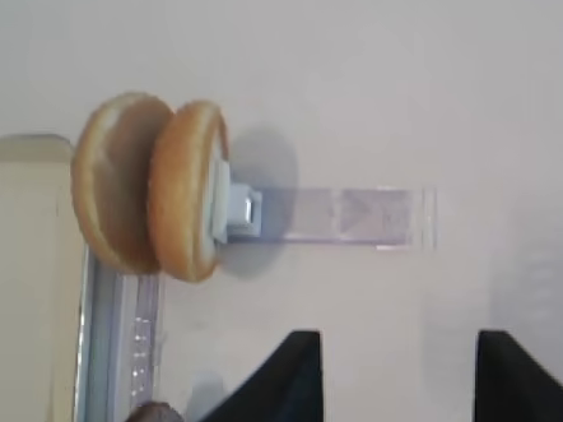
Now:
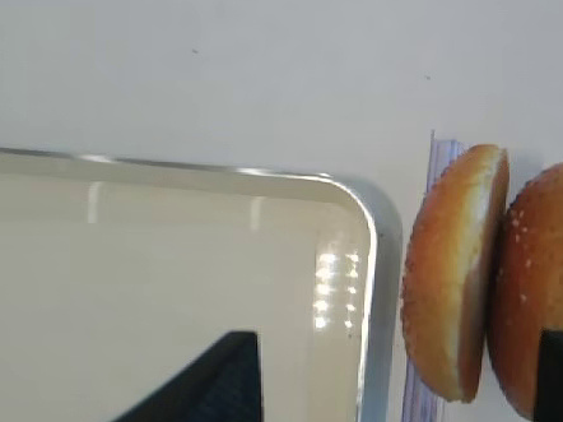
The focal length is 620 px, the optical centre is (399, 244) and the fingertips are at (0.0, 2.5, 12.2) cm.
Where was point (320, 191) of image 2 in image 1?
[57, 149]
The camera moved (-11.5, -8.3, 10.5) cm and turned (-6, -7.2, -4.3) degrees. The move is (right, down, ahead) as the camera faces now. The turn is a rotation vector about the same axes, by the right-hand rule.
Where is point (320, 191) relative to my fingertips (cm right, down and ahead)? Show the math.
In image 1: (57, 149)
Lens distortion: small
With the camera's turn undone = (57, 149) rotated by (6, 7.2, 4.3) degrees = (156, 67)
Shift in x = 156 - 320 = -164 px
Pixels from centre = 156 - 399 = -243 px
Depth = (focal length * move right - pixels from centre * move ahead) / shift = (620 * (-11.5) - (-243) * 10.5) / (-164) = (-7130 - (-2551.5)) / (-164) = -4578.5 / (-164) = 27.9 cm
Right of the camera = (x - centre x) * depth / focal length = (320 - 399) * 27.9 / 620 = -3.6 cm
Down from the camera = (y - centre y) * depth / focal length = (191 - 244) * 27.9 / 620 = -2.4 cm
Offset = (right, down, depth) - fingertips = (-3.6, -2.4, 27.9) - (0.0, 2.5, 12.2) = (-3.6, -4.9, 15.7) cm
Between the fingers? no
